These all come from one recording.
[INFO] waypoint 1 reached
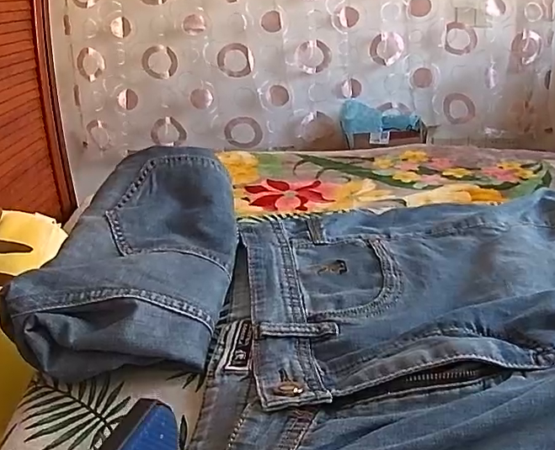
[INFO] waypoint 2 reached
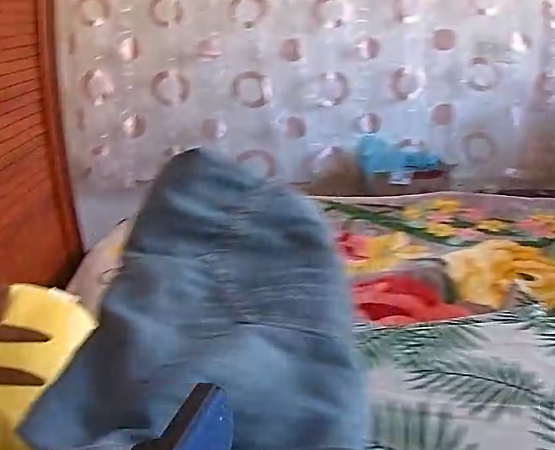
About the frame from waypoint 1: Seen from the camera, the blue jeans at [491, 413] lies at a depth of 20.9cm.
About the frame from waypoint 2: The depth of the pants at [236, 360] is 26.4cm.
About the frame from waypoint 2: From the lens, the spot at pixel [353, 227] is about 122.6cm away.
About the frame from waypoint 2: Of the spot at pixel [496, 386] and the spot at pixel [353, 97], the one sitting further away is the spot at pixel [353, 97].
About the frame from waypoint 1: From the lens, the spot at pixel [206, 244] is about 41.8cm away.
